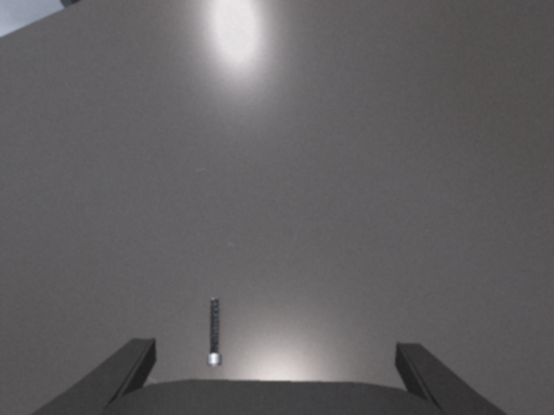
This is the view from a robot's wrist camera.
Move the jaws to point at pixel (x=397, y=17): how far each way?
A) left 81mm, down 143mm
B) left 81mm, up 143mm
C) right 81mm, down 143mm
D) right 81mm, up 143mm
D)
can u tell if the bolt at (x=214, y=335) is left or right of gripper
A) left
B) right
A)
What is the current distance between the fingertips and pixel (x=189, y=334)?
A) 25mm
B) 38mm
C) 17mm
D) 57mm
D)
What's the hand-relative offset to pixel (x=478, y=240)?
A) left 96mm, up 18mm, forward 63mm
B) right 96mm, up 18mm, forward 63mm
B)
Tell me whether the jaws would still fall short of the bolt at (x=214, y=335) once pushed 10mm along their axis.
A) Yes
B) No
A)
Depth reading at pixel (x=397, y=17)?
A) 1892mm
B) 498mm
C) 971mm
D) 255mm
D)
